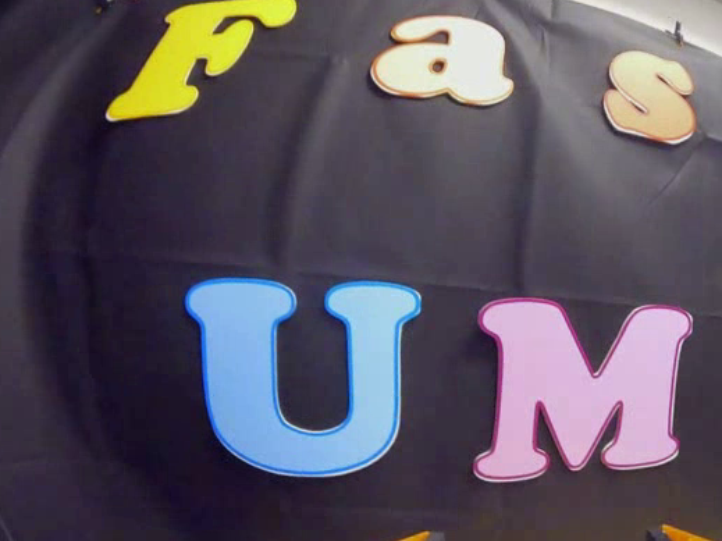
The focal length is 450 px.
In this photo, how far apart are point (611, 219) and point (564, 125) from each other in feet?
0.660

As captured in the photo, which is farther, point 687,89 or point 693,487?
point 687,89

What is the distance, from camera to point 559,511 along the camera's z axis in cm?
55.8

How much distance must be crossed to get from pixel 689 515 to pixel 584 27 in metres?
1.124

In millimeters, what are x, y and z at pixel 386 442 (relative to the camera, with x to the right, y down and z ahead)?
(22, 271, 589)

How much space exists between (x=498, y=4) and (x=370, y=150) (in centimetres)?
46.2

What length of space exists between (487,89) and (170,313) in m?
0.633

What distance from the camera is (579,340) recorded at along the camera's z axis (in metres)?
0.587

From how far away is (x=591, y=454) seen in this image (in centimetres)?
55.8

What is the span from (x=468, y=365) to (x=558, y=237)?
25.8 centimetres

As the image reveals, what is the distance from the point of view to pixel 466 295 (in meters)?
0.614

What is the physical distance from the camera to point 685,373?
0.560 metres

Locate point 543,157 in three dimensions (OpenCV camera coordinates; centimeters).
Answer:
(27.3, -21.1, 64.8)

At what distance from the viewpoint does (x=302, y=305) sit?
62.9cm

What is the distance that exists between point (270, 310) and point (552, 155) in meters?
0.506

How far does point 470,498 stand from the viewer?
576 mm

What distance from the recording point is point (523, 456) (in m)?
0.571

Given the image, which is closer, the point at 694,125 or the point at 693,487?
the point at 693,487

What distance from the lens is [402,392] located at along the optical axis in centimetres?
60.2

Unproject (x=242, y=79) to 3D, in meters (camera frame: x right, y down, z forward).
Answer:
(-0.244, -0.373, 0.712)
